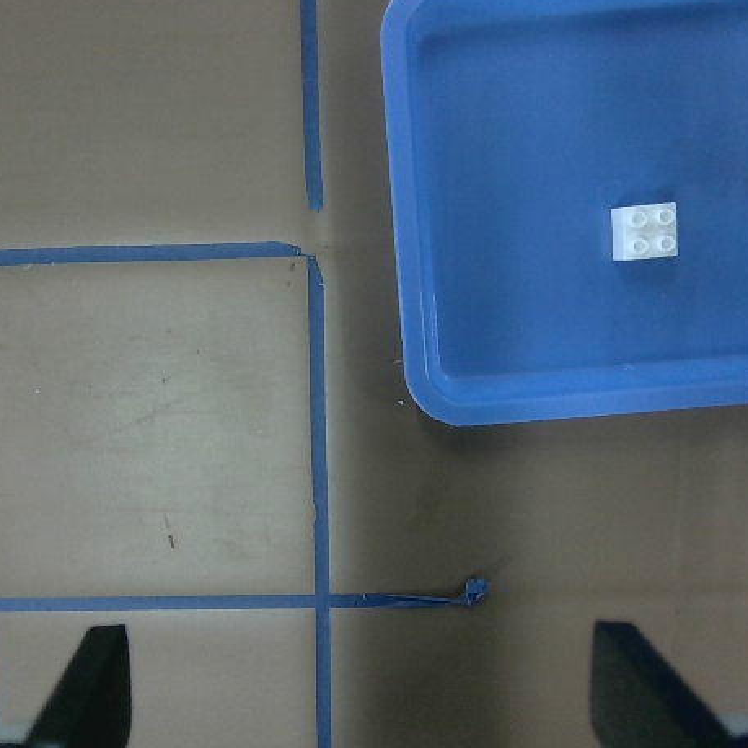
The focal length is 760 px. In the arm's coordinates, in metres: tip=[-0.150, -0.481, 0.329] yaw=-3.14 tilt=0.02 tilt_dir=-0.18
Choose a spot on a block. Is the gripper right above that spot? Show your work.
Block: pixel (644, 227)
Spot straight below the gripper: (341, 392)
Error right in the image ≈ 0.181 m
Error up in the image ≈ 0.100 m
Image right, in the arm's axes = (cos(yaw), sin(yaw)) = (cos(-3.14), sin(-3.14)) = (-1.000, -0.002)
Image up, in the arm's axes = (-sin(yaw), cos(yaw)) = (0.002, -1.000)
Move = error right * image right + error up * image up = 0.181 * (-1.000, -0.002) + 0.100 * (0.002, -1.000) = (-0.181, -0.100) m
New position = tip + move = (-0.150, -0.481) + (-0.181, -0.100) = (-0.331, -0.581) m
Distance to move = sqrt((-0.181)^2 + (-0.100)^2) = 0.207 m
Lined up (within 0.02 m)? 0.207 >= 0.02, so no
